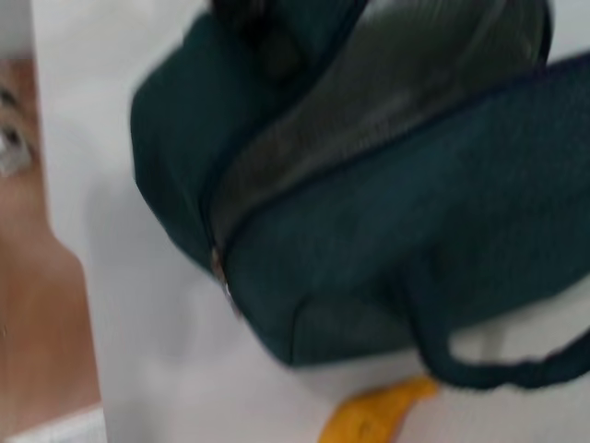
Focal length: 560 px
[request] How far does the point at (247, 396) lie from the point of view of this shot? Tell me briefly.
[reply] From where the picture was taken, the point at (247, 396) is about 0.366 m away.
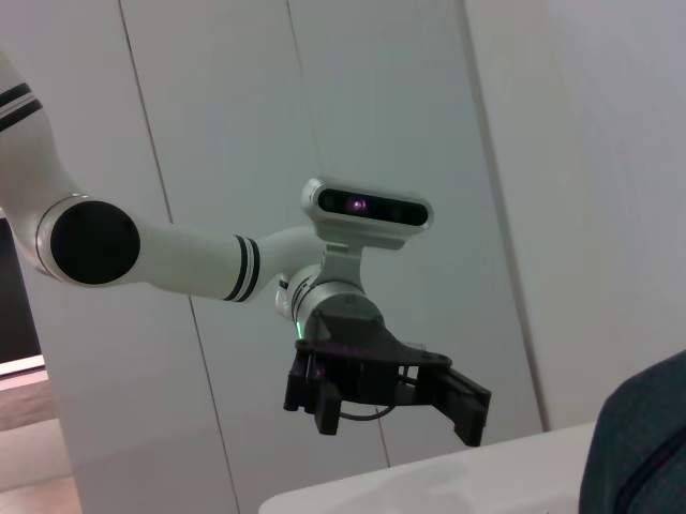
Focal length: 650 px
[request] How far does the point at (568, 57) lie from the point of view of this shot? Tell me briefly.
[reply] From where the picture was taken, the point at (568, 57) is about 0.979 m away.
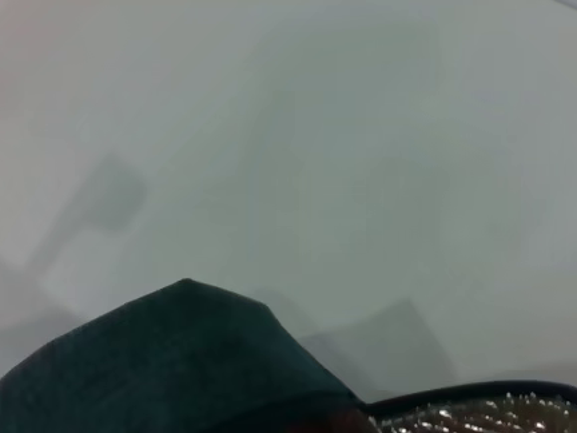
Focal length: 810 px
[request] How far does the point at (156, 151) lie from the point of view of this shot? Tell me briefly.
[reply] From where the picture was taken, the point at (156, 151) is about 0.502 m away.
